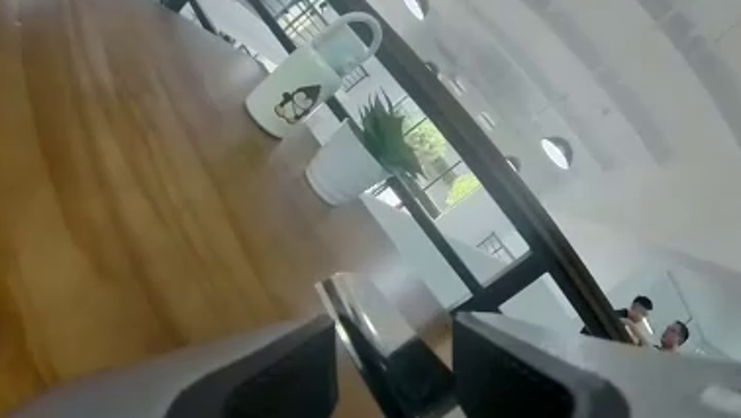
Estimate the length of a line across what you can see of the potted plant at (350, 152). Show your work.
Physical size ≈ 14.4 cm
Endpoints: (306, 169), (403, 133)
Size in pixels = √((403 - 306)² + (169 - 133)²) = 103 px
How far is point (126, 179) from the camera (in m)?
0.152
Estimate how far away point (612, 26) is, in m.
2.662
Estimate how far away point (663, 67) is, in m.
2.422
